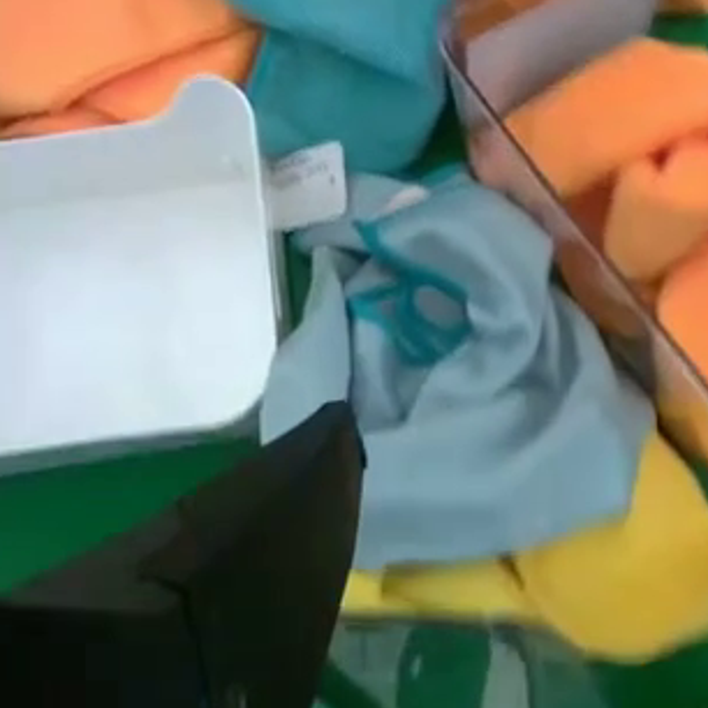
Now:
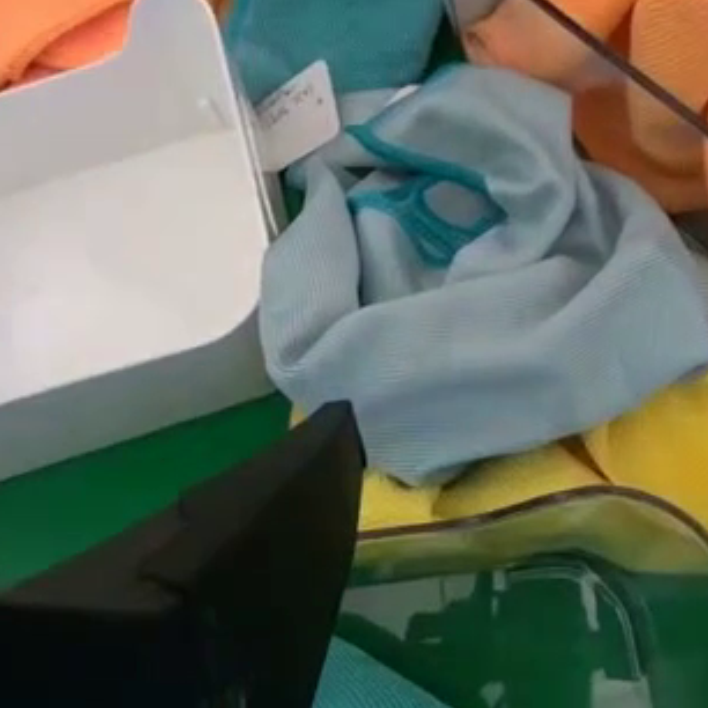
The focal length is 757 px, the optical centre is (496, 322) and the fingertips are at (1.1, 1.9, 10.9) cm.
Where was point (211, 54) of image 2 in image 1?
[244, 139]
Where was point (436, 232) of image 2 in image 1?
[417, 331]
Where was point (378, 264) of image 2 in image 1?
[366, 376]
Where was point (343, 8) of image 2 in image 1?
[353, 95]
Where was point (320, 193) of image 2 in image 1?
[325, 297]
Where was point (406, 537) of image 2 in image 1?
[357, 613]
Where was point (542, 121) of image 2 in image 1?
[523, 258]
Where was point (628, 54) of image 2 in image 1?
[603, 223]
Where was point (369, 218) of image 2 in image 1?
[364, 331]
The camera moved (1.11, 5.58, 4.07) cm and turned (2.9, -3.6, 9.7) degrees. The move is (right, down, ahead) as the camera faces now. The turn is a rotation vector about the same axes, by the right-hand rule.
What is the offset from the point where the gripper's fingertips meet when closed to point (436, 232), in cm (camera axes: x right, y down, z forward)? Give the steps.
Match in image 1: (417, 331)
Lens distortion: small
With the camera's turn undone = (417, 331) rotated by (-2.9, 3.6, -9.7) degrees = (470, 378)
Disparity in y = 378 - 232 = 146 px
Pixels from centre = 378 - 322 = 56 px
Depth = (focal length * move down - pixels from centre * move ahead) / disparity = (757 * 5.58 - 56 * 4.07) / 146 = (4224.06 - 227.92) / 146 = 3996.14 / 146 = 27.4 cm
Right of the camera = (x - centre x) * depth / focal length = (436 - 496) * 27.4 / 757 = -2.2 cm
Down from the camera = (y - centre y) * depth / focal length = (232 - 322) * 27.4 / 757 = -3.3 cm
From the fingertips = (right, down, depth) - fingertips = (-2.2, -3.3, 27.4) - (1.1, 1.9, 10.9) = (-3.3, -5.2, 16.5) cm
Would the fingertips close on that exact spot? no
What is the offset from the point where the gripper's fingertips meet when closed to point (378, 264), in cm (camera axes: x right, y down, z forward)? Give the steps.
Match in image 1: (366, 376)
Lens distortion: small
With the camera's turn undone = (366, 376) rotated by (-2.9, 3.6, -9.7) degrees = (428, 431)
Disparity in y = 431 - 264 = 167 px
Pixels from centre = 431 - 322 = 109 px
Depth = (focal length * move down - pixels from centre * move ahead) / disparity = (757 * 5.58 - 109 * 4.07) / 167 = (4224.06 - 443.63) / 167 = 3780.43 / 167 = 22.6 cm
Right of the camera = (x - centre x) * depth / focal length = (378 - 496) * 22.6 / 757 = -3.5 cm
Down from the camera = (y - centre y) * depth / focal length = (264 - 322) * 22.6 / 757 = -1.7 cm
From the fingertips = (right, down, depth) - fingertips = (-3.5, -1.7, 22.6) - (1.1, 1.9, 10.9) = (-4.6, -3.6, 11.7) cm
Would the fingertips close on that exact spot? no
